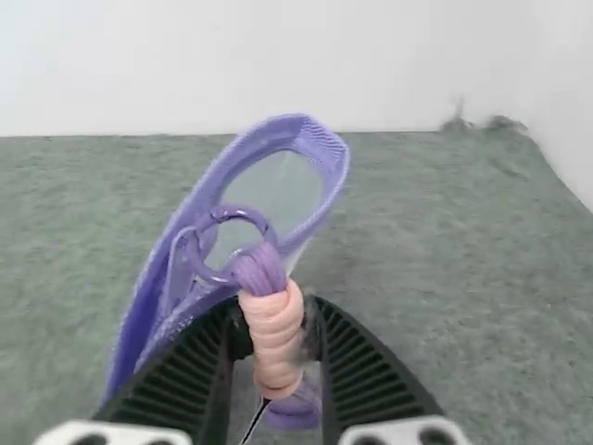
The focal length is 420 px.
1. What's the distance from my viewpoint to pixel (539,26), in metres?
About 0.51 metres from the camera.
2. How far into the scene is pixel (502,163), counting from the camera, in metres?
Estimated at 0.56 metres.
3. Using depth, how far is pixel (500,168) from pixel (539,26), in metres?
Roughly 0.18 metres.
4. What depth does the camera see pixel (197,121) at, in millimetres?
Roughly 500 millimetres.
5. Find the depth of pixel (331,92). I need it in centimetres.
Close to 51 centimetres.
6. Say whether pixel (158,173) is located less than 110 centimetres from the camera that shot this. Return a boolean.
True
